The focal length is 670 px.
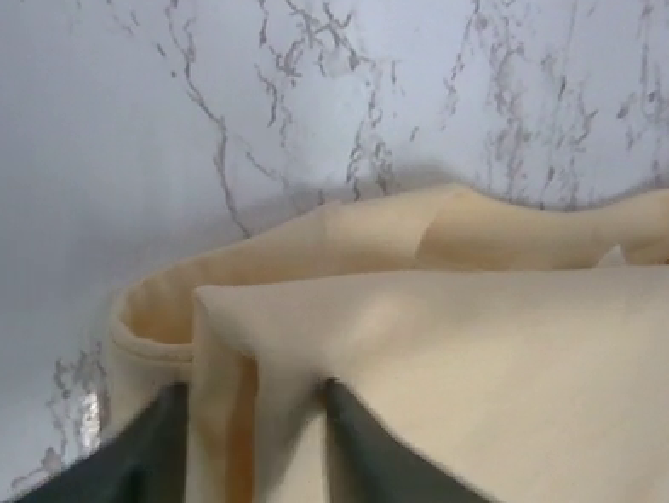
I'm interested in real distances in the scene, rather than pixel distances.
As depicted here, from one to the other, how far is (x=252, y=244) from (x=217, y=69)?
0.041 m

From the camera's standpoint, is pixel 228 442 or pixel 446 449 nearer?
pixel 228 442

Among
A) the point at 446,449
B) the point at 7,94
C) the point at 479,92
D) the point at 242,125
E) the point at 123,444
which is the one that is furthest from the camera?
the point at 479,92

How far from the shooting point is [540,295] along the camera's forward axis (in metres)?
0.189

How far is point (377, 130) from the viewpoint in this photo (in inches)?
7.30

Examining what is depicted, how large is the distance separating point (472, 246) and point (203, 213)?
8.6 centimetres

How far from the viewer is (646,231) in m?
0.255

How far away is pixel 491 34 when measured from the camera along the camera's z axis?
203mm

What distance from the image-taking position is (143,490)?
0.280 ft

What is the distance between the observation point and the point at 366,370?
0.153 m

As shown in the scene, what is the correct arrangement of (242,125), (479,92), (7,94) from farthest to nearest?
(479,92), (242,125), (7,94)

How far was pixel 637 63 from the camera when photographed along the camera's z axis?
9.63 inches

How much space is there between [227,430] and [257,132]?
0.235ft

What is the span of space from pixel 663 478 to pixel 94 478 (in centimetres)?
25.0

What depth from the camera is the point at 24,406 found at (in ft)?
0.468

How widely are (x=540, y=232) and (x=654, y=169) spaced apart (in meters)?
0.071

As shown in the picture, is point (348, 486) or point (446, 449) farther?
point (446, 449)

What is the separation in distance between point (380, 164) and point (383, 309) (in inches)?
1.93

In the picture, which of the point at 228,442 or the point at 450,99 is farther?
the point at 450,99

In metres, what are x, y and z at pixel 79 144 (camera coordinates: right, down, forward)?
(-0.055, -0.023, 0.140)

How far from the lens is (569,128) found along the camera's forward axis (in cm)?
23.1

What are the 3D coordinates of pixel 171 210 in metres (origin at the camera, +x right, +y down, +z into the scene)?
(-0.038, -0.010, 0.155)

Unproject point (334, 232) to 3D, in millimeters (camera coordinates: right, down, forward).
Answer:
(0, -4, 171)
